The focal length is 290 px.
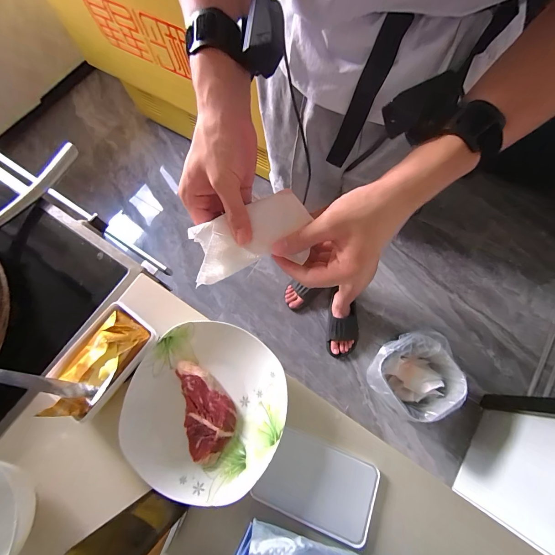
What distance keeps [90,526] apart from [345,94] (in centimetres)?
63.4

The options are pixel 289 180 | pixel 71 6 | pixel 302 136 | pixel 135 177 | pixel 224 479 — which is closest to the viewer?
pixel 224 479

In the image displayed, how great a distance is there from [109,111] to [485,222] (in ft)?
7.24

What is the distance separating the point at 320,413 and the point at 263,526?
131 mm

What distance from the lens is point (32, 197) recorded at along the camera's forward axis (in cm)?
50.7

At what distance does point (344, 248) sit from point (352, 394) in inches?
40.49

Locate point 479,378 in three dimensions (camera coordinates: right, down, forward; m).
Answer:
(0.771, 0.383, 1.115)

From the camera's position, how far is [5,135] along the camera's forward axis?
160.8cm

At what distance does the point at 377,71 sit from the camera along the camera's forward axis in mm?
366

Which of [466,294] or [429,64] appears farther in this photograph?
[466,294]

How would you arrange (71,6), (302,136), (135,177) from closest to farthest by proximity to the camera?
1. (302,136)
2. (71,6)
3. (135,177)

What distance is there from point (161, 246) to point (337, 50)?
1.26 m

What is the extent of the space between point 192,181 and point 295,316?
3.361 feet

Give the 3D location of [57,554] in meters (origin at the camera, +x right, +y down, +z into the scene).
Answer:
(-0.237, 0.299, 0.315)

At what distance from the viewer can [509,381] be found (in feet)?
3.73

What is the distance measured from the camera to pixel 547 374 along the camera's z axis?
1136 mm

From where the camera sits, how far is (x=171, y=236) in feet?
4.76

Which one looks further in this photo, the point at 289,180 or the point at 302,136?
the point at 289,180

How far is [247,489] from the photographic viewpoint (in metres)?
0.31

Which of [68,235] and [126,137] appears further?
[126,137]

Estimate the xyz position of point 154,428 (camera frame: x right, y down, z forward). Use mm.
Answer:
(-149, 183, 355)

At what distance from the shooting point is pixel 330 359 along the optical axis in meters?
1.18

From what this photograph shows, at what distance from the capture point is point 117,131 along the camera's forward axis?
69.26 inches
